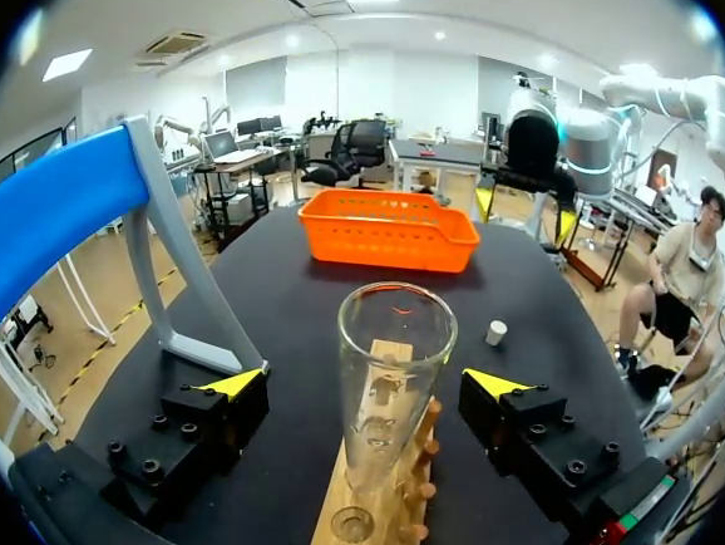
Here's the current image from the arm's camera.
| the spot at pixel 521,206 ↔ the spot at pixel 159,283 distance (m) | 4.33 |
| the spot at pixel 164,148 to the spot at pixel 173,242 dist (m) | 3.05 |
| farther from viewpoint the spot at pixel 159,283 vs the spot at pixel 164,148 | spot at pixel 164,148 |
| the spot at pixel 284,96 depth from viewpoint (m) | 4.48 |
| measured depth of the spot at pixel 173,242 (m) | 0.17 |
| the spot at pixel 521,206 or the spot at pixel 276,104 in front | spot at pixel 521,206 |
